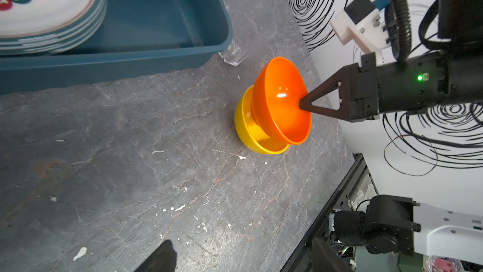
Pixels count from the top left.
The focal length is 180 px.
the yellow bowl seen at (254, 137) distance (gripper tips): 18.1 cm
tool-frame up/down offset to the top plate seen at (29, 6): 11.8 cm up
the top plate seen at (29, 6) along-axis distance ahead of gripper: 14.7 cm
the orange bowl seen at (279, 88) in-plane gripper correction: 5.8 cm right and 3.2 cm up
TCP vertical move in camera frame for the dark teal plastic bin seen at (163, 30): Up
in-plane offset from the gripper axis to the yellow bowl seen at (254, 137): 1.7 cm right and 2.4 cm down
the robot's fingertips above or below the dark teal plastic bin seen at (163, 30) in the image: Below
